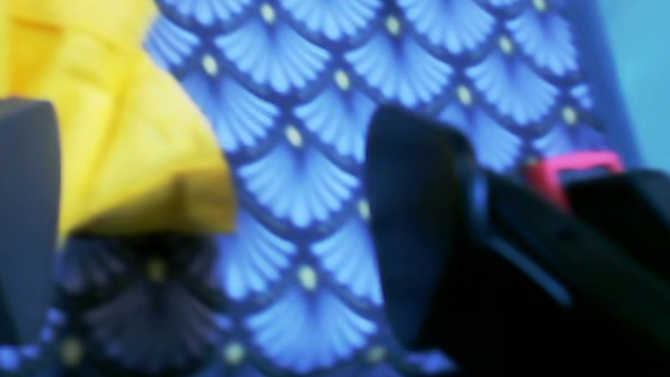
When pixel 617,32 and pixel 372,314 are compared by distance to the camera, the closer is pixel 372,314.
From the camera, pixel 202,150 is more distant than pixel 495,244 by 5.0cm.
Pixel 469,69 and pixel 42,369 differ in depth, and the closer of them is pixel 42,369.
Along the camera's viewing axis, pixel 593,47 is 21.9cm out.
